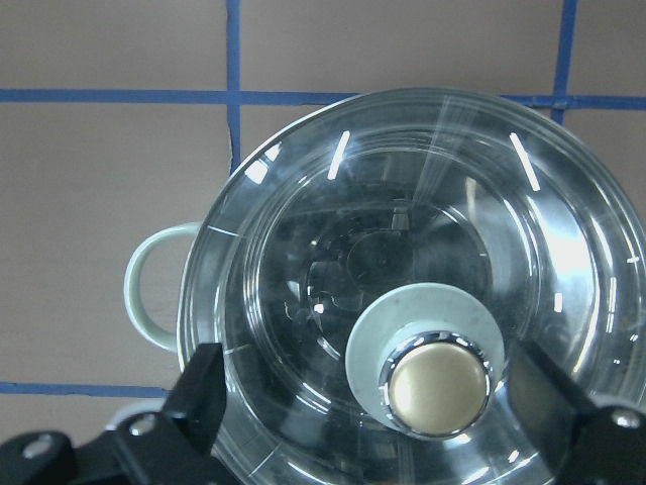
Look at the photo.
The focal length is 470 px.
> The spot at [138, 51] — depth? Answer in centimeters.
About 34.9 cm.
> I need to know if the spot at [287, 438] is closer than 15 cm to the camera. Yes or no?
No.
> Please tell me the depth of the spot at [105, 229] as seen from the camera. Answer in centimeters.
About 37.3 cm.
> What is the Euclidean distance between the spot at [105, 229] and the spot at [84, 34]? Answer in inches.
About 5.7 in.
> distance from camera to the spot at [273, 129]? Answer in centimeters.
About 35.7 cm.
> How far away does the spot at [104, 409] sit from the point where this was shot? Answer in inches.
About 15.7 in.
